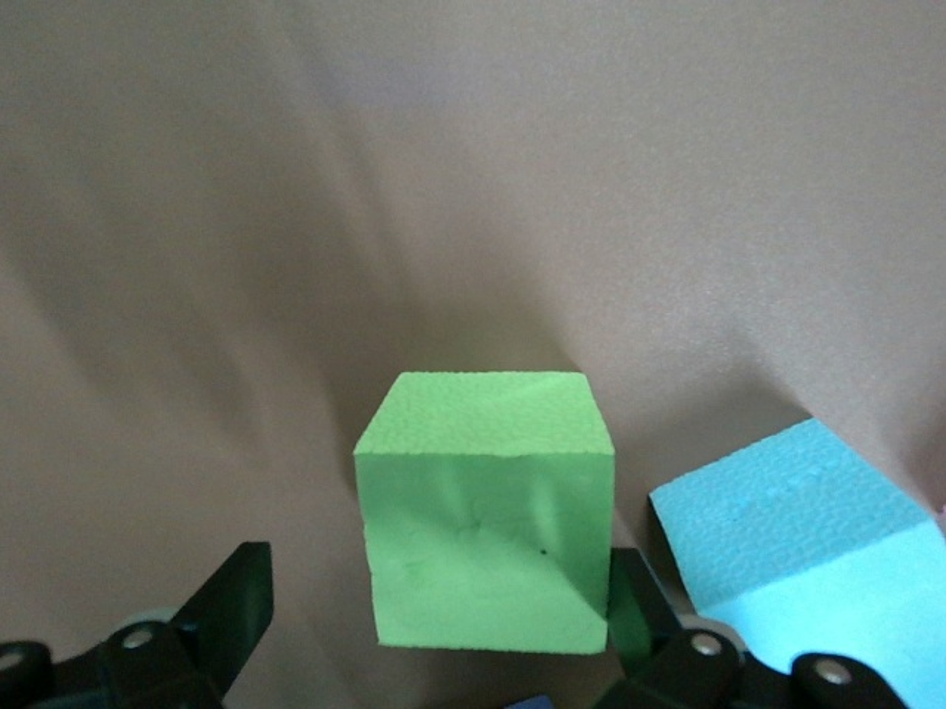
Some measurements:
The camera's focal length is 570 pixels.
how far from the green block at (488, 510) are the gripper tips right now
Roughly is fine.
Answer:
~4 cm
